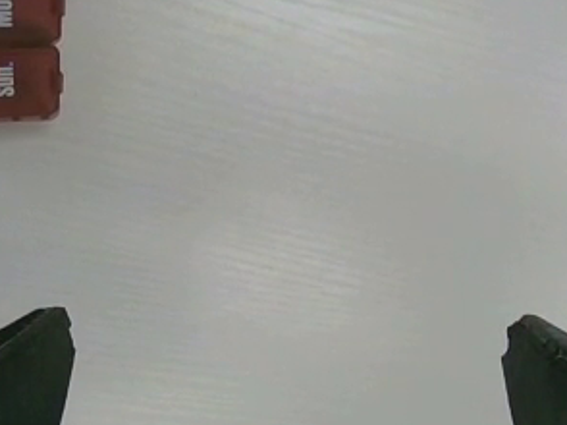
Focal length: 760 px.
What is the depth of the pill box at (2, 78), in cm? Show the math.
Actual span ~ 2.5 cm
Endpoints: (2, 49), (2, 120)
Span in pixels = 120 - 49 = 71 px
Depth = focal length * actual span / span in pixels = 760 * 2.5 / 71 = 26.8 cm
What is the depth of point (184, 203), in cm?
31.0
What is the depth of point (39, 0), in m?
0.264
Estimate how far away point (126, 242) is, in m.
0.305
